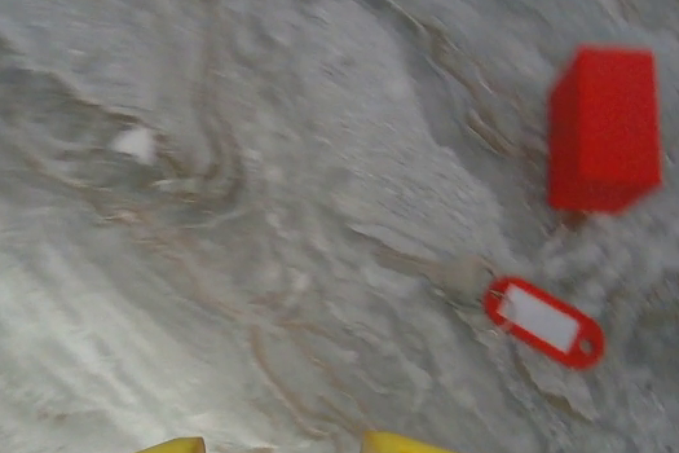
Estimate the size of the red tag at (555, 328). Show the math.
True span ~ 4.8 cm
Edge pixels: (489, 289), (601, 355)
Span in the image = sqrt((601 - 489)**2 + (355 - 289)**2) = 130 px
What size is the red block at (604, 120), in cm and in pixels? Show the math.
True span ~ 6.5 cm
Edge pixels: (604, 48), (604, 211)
Span in the image = 211 - 48 = 163 px
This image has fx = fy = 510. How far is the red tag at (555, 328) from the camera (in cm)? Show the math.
Depth = focal length * true span / span in the image = 510 * 4.8 / 130 = 18.8 cm
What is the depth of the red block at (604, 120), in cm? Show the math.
Depth = focal length * true span / span in the image = 510 * 6.5 / 163 = 20.3 cm
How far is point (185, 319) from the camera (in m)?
0.214
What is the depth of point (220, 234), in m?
0.223
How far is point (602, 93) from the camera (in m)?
0.195
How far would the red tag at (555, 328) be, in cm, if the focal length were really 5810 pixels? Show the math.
Depth = focal length * true span / span in the image = 5810 * 4.8 / 130 = 214.5 cm
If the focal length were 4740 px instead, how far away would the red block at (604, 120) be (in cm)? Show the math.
Depth = focal length * true span / span in the image = 4740 * 6.5 / 163 = 189.0 cm
